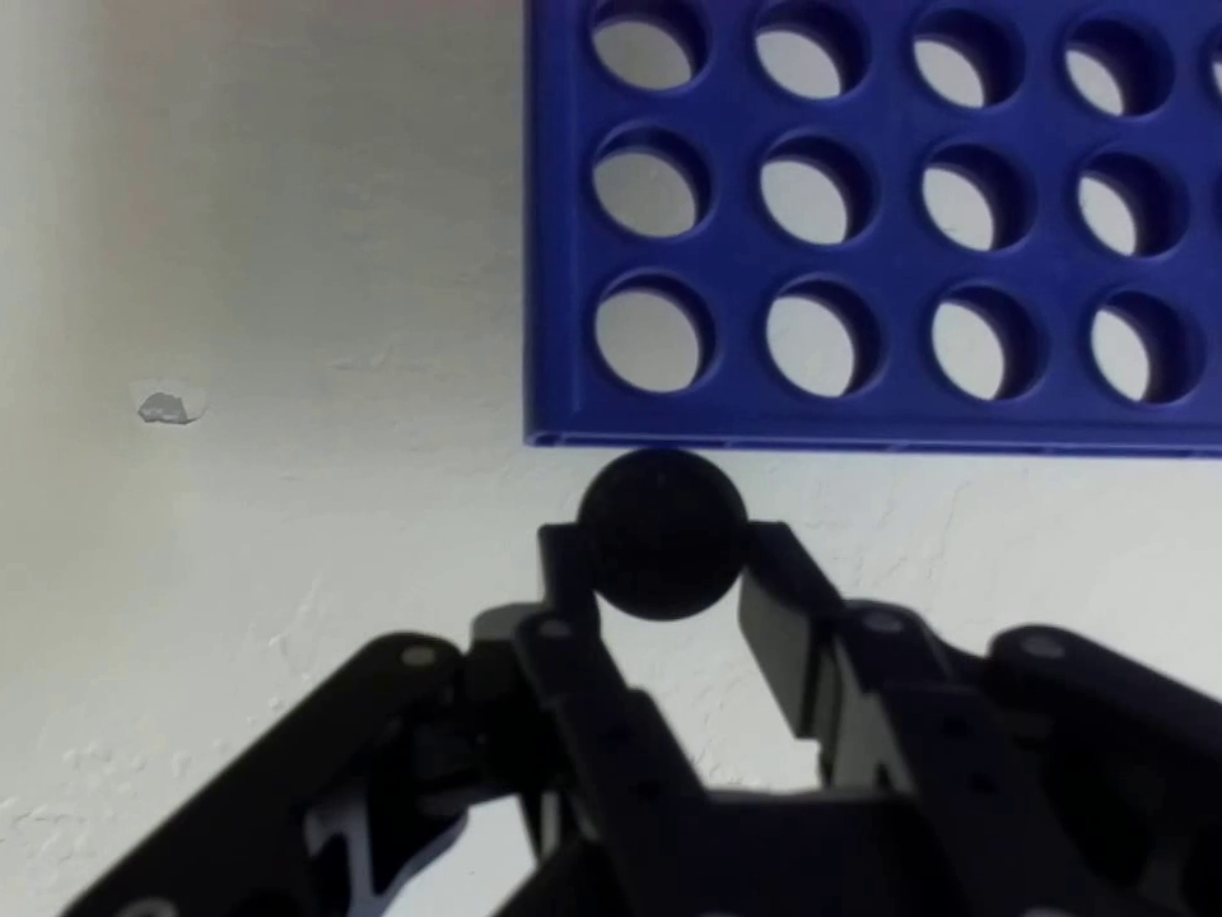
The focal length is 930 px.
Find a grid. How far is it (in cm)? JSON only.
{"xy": [738, 413], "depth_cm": 18.0}
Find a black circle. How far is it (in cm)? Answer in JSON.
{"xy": [661, 534], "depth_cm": 16.7}
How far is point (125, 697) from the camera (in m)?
0.240
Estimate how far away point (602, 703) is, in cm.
10.2
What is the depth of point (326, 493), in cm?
26.2
